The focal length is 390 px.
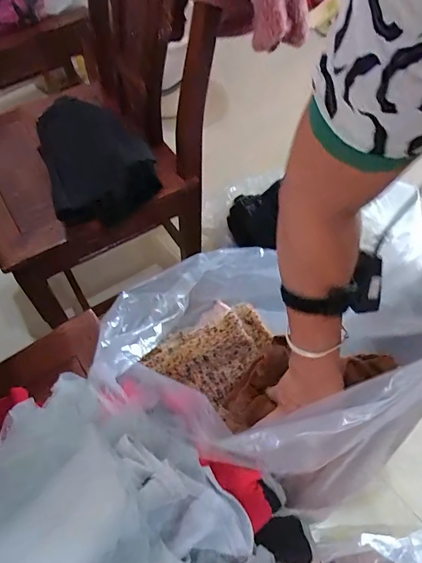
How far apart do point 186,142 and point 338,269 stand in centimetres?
47.5

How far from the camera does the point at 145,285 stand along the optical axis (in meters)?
0.59

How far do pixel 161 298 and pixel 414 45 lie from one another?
1.453 feet

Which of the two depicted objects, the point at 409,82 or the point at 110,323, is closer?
the point at 409,82

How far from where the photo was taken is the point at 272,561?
0.30 metres

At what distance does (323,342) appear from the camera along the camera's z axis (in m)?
0.45

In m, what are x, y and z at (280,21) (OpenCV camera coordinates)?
(0.088, -0.336, 0.541)

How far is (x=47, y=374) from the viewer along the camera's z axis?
57.3 cm

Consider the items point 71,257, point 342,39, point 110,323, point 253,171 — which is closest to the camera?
point 342,39

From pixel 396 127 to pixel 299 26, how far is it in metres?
0.41

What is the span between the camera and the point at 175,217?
892 mm

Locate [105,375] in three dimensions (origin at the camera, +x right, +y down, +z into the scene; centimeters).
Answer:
(-12.2, 10.9, 43.7)

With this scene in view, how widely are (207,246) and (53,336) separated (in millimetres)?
512

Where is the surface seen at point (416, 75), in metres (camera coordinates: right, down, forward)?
(0.116, -0.117, 0.241)

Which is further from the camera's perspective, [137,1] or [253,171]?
[253,171]

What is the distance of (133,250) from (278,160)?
50.2 cm

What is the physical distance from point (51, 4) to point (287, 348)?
1261mm

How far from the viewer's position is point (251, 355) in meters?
0.65

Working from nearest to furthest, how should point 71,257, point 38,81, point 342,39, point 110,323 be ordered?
point 342,39 < point 110,323 < point 71,257 < point 38,81

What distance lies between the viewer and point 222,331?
0.63 meters

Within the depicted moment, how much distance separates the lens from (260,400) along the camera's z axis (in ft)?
1.82

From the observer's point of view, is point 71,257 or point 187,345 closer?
point 187,345

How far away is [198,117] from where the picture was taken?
742 mm
